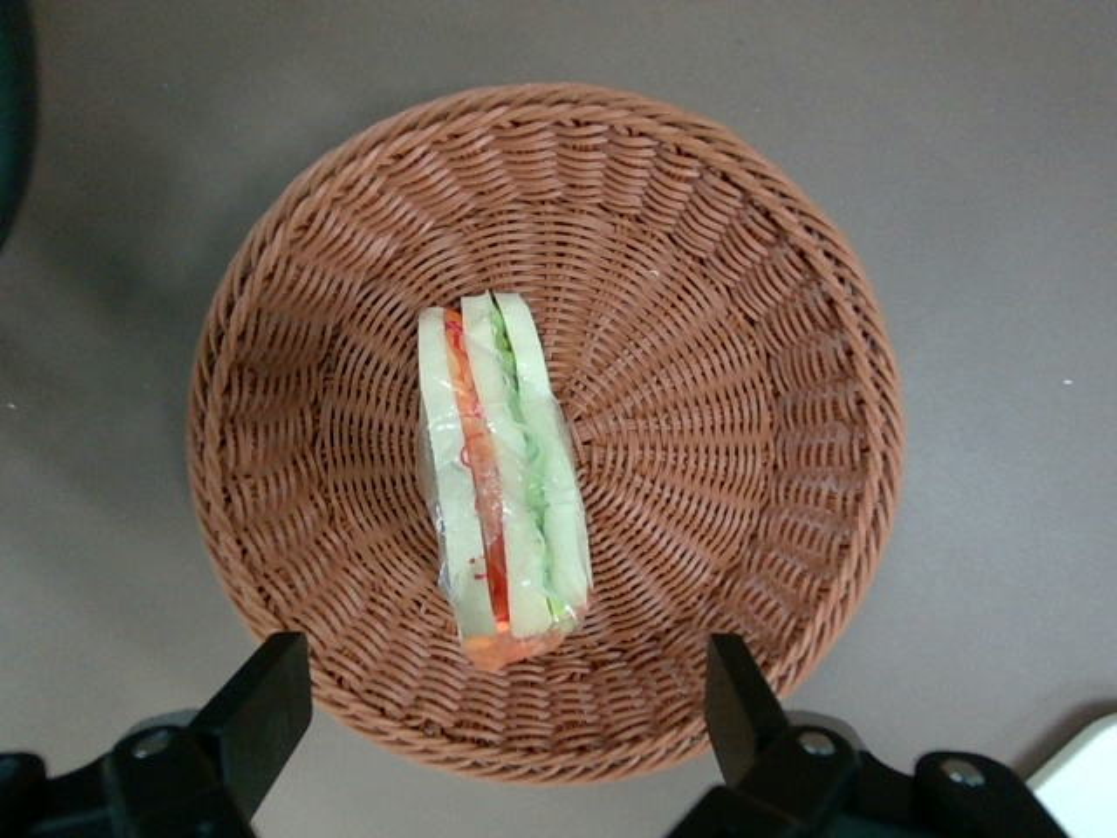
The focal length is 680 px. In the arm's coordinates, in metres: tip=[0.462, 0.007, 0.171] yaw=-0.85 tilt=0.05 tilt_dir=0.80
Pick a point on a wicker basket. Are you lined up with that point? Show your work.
Wicker basket: pixel (719, 357)
Going straight down, the gripper lands at: (525, 572)
Error right in the image ≈ 0.084 m
Error up in the image ≈ 0.067 m
Image right, in the arm's axes = (cos(yaw), sin(yaw)) = (cos(-0.85), sin(-0.85)) = (0.660, -0.751)
Image up, in the arm's axes = (-sin(yaw), cos(yaw)) = (0.751, 0.660)
Move = error right × image right + error up × image up = 0.084 × (0.660, -0.751) + 0.067 × (0.751, 0.660) = (0.106, -0.019) m
Target = tip + move = (0.462, 0.007) + (0.106, -0.019) = (0.568, -0.012) m
Distance to move = √(0.106² + (-0.019)²) = 0.108 m
Lined up (within 0.02 m)? 0.108 ≥ 0.02, so no
